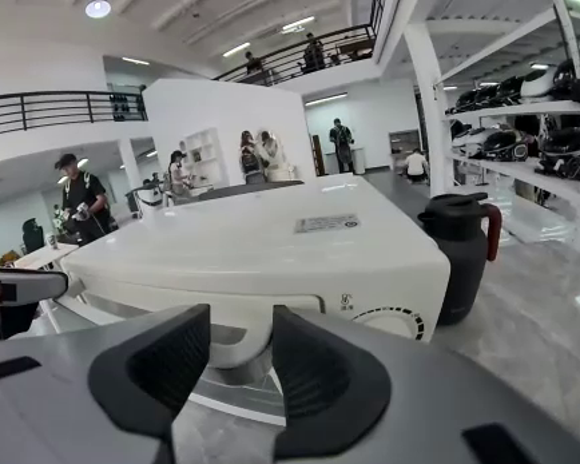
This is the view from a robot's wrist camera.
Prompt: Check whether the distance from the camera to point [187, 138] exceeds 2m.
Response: yes

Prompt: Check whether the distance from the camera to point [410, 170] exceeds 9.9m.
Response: no

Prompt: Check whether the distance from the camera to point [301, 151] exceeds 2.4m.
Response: yes

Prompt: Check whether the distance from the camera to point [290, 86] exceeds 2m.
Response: yes

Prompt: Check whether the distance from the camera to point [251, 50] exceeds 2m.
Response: yes

